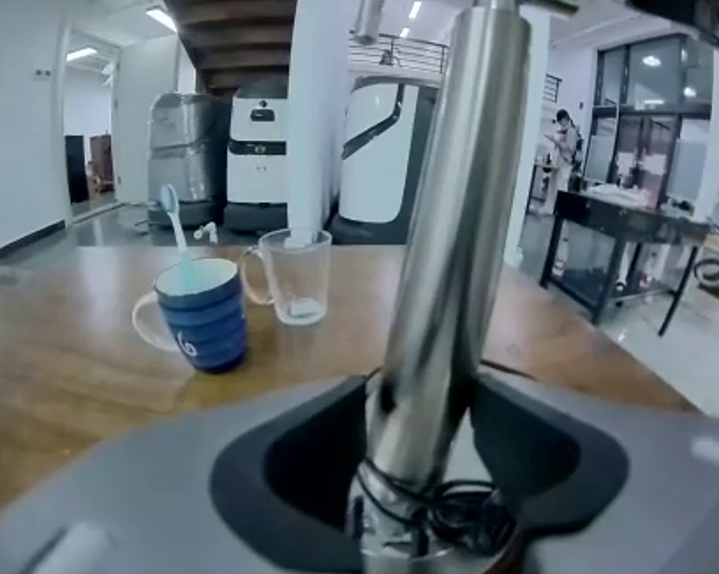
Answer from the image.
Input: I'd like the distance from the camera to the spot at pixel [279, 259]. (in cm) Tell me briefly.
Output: Somewhere near 28.4 centimetres.
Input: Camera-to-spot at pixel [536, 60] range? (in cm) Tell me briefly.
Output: Depth: 64.0 centimetres.
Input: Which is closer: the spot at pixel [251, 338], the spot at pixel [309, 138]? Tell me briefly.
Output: The spot at pixel [251, 338], by the look of it.
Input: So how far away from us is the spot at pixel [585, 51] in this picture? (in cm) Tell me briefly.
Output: 268.0 centimetres.
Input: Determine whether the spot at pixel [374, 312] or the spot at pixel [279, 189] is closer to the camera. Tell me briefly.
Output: The spot at pixel [374, 312] is nearer.
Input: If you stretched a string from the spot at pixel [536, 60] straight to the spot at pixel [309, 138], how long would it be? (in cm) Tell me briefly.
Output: Roughly 100.7 centimetres.
